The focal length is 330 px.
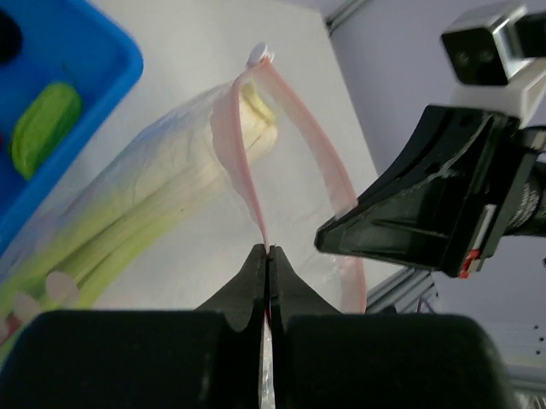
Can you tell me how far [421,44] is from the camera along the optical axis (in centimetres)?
78.1

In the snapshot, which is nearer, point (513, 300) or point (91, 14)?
point (91, 14)

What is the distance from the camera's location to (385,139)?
0.895 m

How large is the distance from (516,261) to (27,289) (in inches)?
35.07

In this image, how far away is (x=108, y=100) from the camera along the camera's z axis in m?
0.345

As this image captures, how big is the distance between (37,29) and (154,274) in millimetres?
330

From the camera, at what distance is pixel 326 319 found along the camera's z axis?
0.033 meters

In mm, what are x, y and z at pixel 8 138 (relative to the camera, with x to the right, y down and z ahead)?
(-309, -80, 382)

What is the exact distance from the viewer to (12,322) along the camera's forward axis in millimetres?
302

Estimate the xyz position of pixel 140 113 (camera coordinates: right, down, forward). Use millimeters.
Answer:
(-201, -141, 496)

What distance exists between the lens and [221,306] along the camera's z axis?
0.256ft

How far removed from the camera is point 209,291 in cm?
49.3

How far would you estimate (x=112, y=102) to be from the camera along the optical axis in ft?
1.142

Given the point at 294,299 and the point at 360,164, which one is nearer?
the point at 294,299

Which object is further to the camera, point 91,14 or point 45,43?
point 45,43

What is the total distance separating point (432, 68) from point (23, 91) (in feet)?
2.612

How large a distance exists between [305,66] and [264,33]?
123mm
